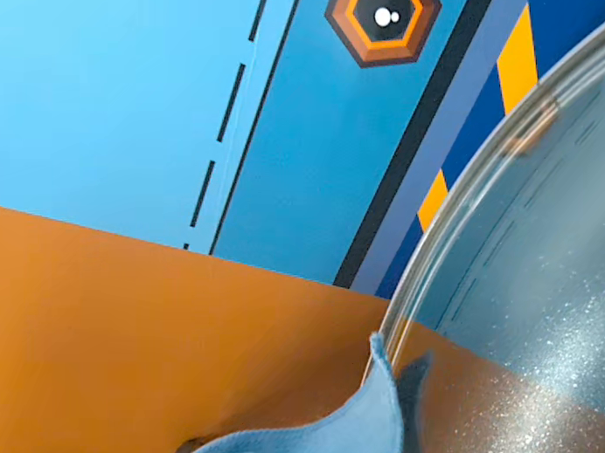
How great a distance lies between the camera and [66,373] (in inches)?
13.65

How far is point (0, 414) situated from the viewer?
0.356 metres

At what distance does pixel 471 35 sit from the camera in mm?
267

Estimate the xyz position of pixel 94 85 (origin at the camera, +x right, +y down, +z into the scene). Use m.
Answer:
(-0.074, -0.048, 0.271)

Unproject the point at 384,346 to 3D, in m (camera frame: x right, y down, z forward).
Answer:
(0.032, 0.044, 0.231)

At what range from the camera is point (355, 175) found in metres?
0.299

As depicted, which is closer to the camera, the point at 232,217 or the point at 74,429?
the point at 232,217

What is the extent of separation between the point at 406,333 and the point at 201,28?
5.36 inches

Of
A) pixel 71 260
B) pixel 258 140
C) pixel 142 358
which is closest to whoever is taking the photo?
pixel 258 140

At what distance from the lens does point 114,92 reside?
0.896 feet

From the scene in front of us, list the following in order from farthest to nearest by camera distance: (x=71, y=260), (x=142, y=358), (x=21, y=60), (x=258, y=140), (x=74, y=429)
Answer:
1. (x=74, y=429)
2. (x=142, y=358)
3. (x=71, y=260)
4. (x=258, y=140)
5. (x=21, y=60)

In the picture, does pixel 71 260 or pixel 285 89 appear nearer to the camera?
pixel 285 89

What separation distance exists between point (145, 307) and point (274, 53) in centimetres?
13.8

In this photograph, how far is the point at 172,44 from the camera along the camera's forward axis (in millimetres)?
264

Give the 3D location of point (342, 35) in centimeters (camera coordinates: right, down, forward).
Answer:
(2.0, -7.4, 26.5)

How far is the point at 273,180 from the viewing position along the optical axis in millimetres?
298

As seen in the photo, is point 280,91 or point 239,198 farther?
point 239,198

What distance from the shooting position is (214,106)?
27.8cm

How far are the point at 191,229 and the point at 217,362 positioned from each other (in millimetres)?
84

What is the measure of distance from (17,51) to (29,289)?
10.4cm

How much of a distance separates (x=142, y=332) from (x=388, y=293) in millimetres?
128

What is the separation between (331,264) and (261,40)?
0.111m

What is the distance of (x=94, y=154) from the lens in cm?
28.6
